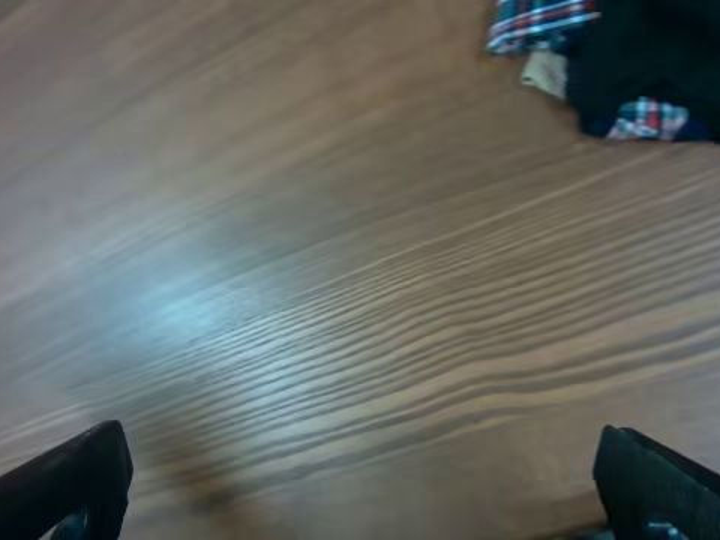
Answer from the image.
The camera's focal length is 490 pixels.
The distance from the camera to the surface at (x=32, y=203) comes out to 56.3 centimetres.
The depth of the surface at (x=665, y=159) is 34.2 centimetres.
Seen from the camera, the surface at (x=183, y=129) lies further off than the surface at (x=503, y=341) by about 14.0 centimetres.
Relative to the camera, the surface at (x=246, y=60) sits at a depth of 48.7 centimetres.
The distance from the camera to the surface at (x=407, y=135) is 41.5 centimetres.
